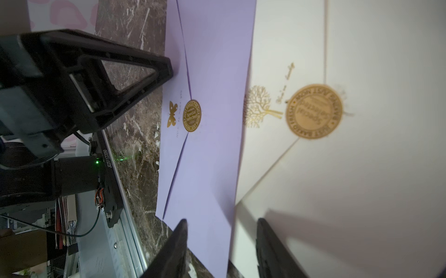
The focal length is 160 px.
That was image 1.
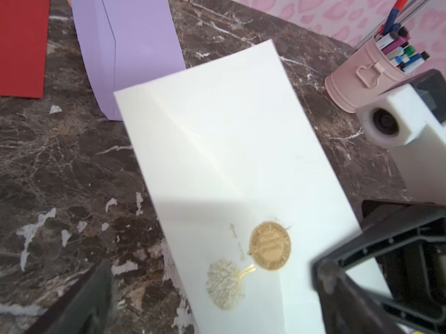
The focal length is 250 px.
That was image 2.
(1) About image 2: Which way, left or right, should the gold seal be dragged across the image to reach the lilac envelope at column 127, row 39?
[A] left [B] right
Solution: A
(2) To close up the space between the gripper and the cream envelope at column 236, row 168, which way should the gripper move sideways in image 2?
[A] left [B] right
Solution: B
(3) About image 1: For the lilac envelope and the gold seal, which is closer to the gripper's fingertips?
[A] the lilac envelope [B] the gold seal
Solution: B
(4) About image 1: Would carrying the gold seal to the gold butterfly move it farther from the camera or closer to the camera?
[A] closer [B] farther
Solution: B
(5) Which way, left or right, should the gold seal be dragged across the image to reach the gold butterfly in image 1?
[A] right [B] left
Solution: B
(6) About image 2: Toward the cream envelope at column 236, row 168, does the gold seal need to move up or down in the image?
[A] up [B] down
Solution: A
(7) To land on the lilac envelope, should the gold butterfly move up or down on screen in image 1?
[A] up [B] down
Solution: A
